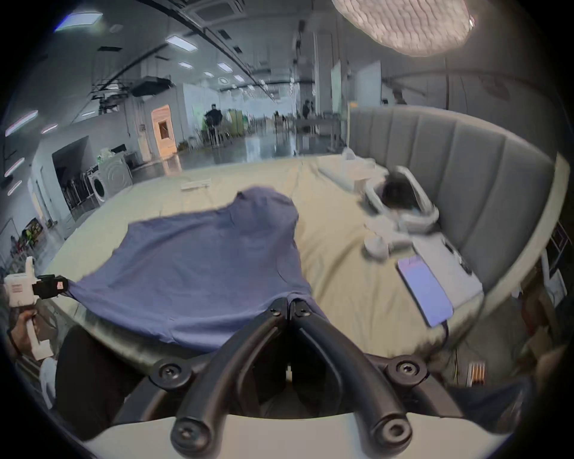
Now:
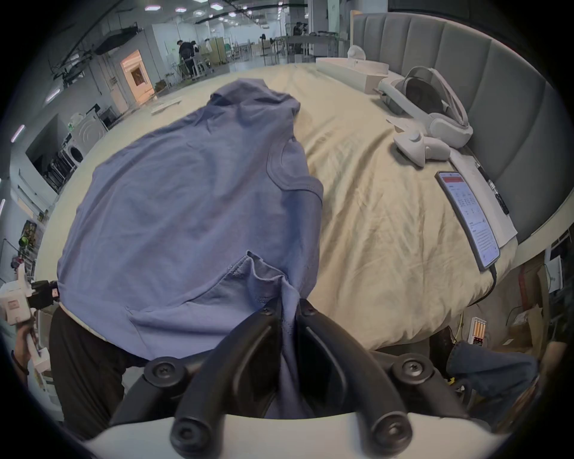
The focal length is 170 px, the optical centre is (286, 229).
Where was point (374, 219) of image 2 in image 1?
[339, 304]
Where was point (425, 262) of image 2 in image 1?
[373, 329]
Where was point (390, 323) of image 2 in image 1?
hidden
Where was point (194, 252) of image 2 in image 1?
[230, 318]
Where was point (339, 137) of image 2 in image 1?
[324, 246]
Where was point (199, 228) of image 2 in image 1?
[233, 305]
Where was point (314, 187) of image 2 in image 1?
[302, 288]
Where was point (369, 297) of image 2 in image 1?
hidden
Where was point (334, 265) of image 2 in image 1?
hidden
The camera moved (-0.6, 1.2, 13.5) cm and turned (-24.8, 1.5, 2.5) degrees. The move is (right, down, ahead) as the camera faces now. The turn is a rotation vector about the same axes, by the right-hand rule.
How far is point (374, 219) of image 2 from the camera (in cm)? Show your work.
In image 1: (339, 304)
Lens distortion: too large to triangulate
Depth by eye ≈ 16.2 cm
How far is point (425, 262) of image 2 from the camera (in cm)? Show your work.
In image 1: (373, 329)
Lens distortion: too large to triangulate
Depth by eye ≈ 13.6 cm
